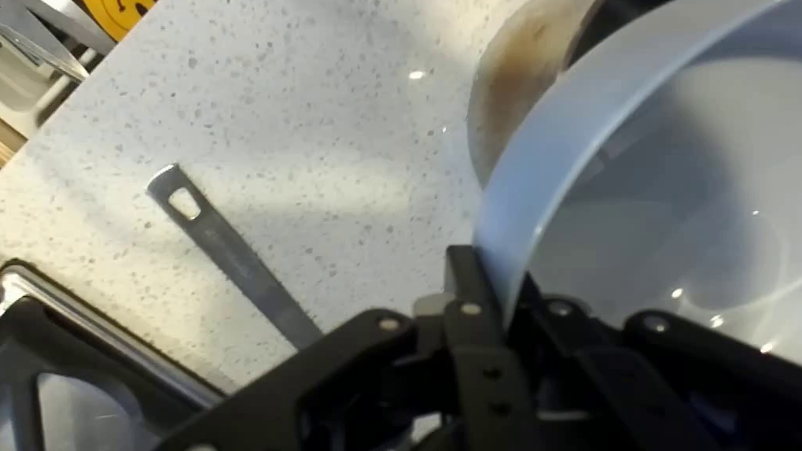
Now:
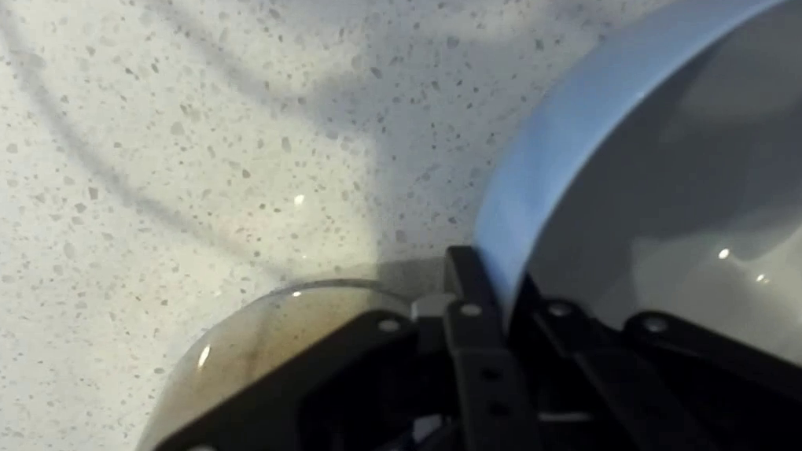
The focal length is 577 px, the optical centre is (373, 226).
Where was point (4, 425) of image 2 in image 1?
[329, 218]
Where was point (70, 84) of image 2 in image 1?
out of view
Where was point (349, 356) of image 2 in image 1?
on the gripper
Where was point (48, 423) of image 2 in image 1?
[360, 208]
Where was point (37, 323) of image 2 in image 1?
[352, 116]
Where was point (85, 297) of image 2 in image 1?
[384, 86]
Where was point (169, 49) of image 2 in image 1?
out of view
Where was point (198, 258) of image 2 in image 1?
[455, 39]
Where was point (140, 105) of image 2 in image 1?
out of view
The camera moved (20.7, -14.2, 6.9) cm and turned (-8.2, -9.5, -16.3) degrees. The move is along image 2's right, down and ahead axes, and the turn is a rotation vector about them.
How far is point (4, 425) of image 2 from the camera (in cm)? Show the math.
In image 1: (329, 218)
Lens distortion: small
With the camera's turn undone = (329, 218) rotated by (8.2, 9.5, 16.3) degrees = (440, 137)
Shift in x = 440 − 4 = 436 px
Pixels from centre = 440 − 373 = 67 px
Depth = (focal length × move right − pixels from centre × move ahead) ÷ shift = (577 × 20.7 − 67 × 6.9) ÷ 436 = (11943.9 − 462.3) ÷ 436 = 11481.6 ÷ 436 = 26.3 cm
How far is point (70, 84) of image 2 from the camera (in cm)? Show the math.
In image 1: out of view, so can't triangulate
Depth by eye ≈ 20.4 cm
